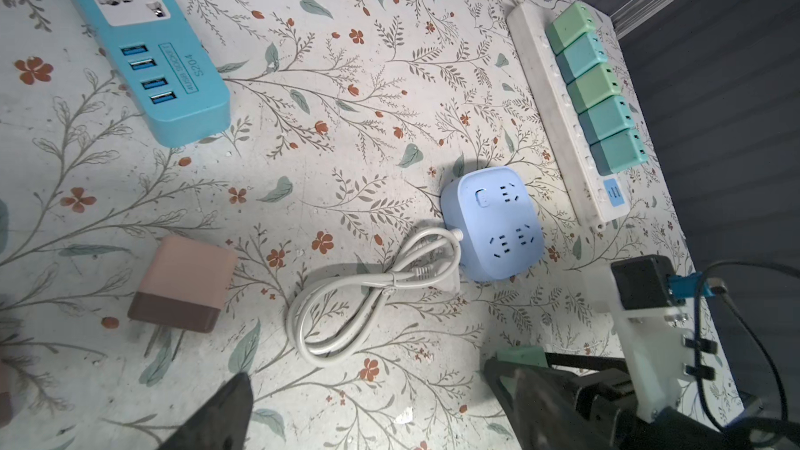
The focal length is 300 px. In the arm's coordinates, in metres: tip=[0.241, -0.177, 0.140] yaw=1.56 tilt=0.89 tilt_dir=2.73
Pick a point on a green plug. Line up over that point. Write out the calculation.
Green plug: pixel (521, 354)
Going straight down, the gripper lands at: (299, 358)
Gap right in the image ≈ 0.191 m
Gap up in the image ≈ -0.003 m
Image right, in the arm's axes = (cos(yaw), sin(yaw)) = (cos(1.56), sin(1.56)) = (0.011, 1.000)
Image up, in the arm's axes = (-sin(yaw), cos(yaw)) = (-1.000, 0.011)
Move = gap right × image right + gap up × image up = 0.191 × (0.011, 1.000) + (-0.003) × (-1.000, 0.011) = (0.005, 0.191) m
New position = tip + move = (0.241, -0.177) + (0.005, 0.191) = (0.246, 0.014) m
Length of the move = √(0.005² + 0.191²) = 0.191 m
Lined up before moving (within 0.02 m)? 0.191 ≥ 0.02, so no
